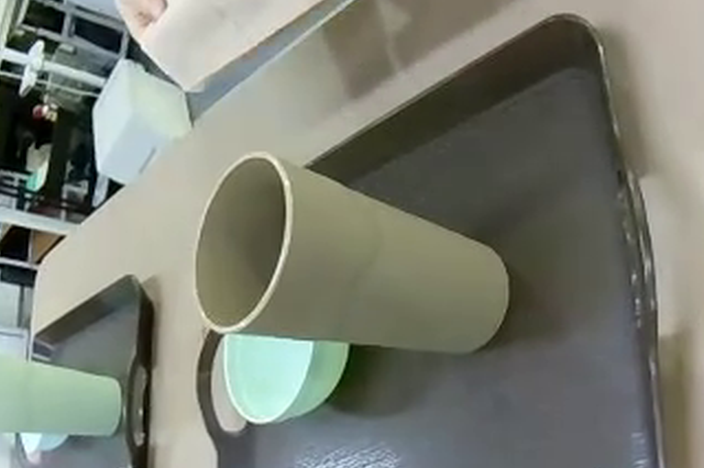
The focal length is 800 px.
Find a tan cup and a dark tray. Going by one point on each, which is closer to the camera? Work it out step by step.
Tan cup: at (309, 258), depth ≈ 34.1 cm
Dark tray: at (436, 455), depth ≈ 46.5 cm
Compare the depths: 34.1 < 46.5
Answer: tan cup
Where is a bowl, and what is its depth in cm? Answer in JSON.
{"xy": [280, 379], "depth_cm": 53.3}
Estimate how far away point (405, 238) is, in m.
0.386
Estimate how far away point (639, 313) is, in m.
0.345
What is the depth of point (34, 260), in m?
3.650
